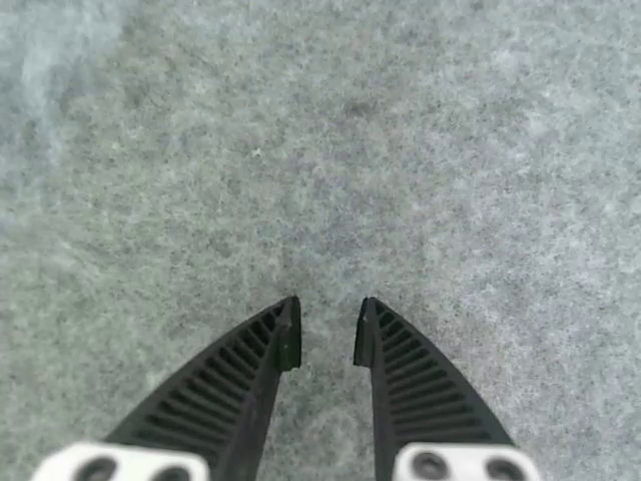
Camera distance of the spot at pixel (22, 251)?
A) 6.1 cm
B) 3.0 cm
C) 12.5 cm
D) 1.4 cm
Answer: C)
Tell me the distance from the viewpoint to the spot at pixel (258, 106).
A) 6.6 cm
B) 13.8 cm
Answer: B)
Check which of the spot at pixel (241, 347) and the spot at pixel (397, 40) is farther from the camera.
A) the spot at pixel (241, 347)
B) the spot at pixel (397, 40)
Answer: B)
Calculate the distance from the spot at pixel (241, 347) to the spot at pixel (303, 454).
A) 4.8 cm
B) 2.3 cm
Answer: A)
